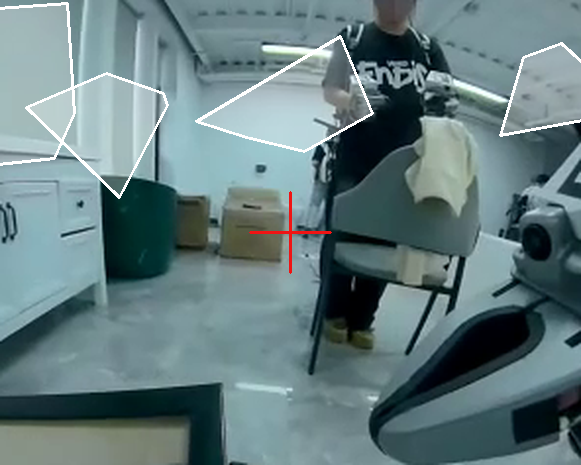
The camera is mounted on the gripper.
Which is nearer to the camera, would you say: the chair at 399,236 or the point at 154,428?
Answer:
the point at 154,428
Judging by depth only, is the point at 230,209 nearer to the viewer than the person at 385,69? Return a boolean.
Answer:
false
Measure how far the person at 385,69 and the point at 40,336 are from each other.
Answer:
175.6 centimeters
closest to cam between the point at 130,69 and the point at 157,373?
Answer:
the point at 157,373
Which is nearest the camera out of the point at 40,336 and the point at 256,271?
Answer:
the point at 40,336
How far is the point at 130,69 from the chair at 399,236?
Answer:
304.0 centimeters
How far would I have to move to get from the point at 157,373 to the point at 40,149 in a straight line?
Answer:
89.2 centimeters
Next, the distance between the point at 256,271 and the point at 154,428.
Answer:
222.7 centimeters
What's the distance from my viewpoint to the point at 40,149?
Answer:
80.1 centimeters
